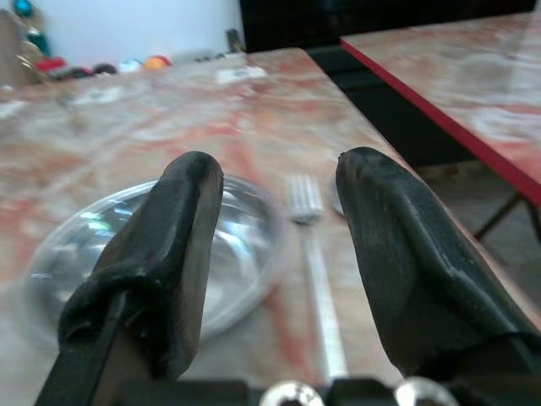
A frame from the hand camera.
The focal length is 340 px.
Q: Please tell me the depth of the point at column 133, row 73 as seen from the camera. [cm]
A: 80 cm
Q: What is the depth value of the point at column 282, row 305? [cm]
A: 20 cm
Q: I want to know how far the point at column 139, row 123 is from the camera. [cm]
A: 50 cm
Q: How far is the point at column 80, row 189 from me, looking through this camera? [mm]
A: 351 mm
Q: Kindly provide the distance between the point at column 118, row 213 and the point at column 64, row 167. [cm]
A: 21 cm
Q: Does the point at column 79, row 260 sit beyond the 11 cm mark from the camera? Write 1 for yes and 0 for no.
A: 1
